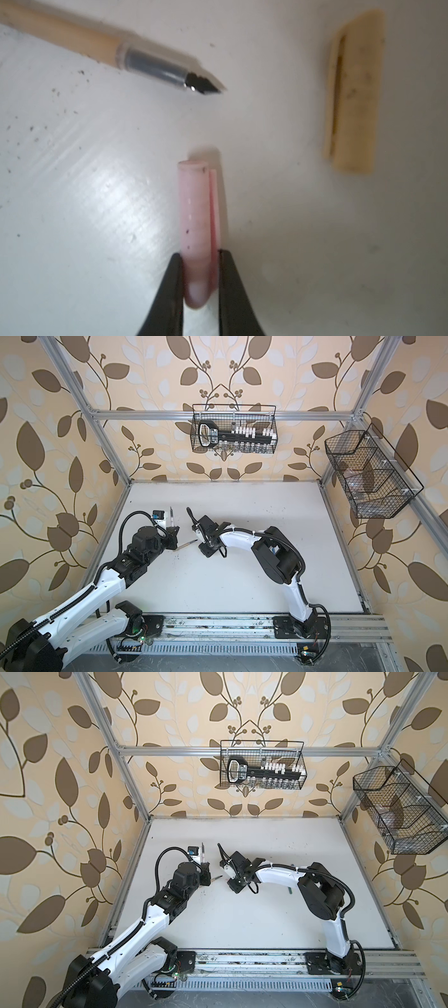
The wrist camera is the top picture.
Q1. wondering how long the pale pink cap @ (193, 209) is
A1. Approx. 5.6 centimeters.

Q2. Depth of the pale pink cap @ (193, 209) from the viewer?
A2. Approx. 8.6 centimeters.

